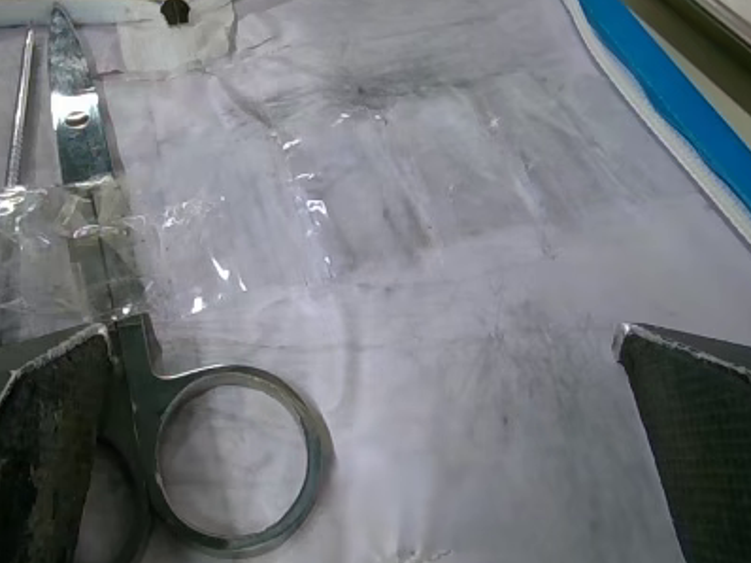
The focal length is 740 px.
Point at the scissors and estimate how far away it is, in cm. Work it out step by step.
Position in the image: (148, 397)
Endpoints: (101, 425), (328, 428)
Apparent size = √((328 − 101)² + (428 − 425)²) = 227 px
Physical size ≈ 2.9 cm
Depth = focal length × physical size / apparent size = 740 × 2.9 / 227 = 9.5 cm
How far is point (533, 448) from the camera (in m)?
0.095
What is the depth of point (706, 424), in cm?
8.0
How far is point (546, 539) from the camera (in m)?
0.087
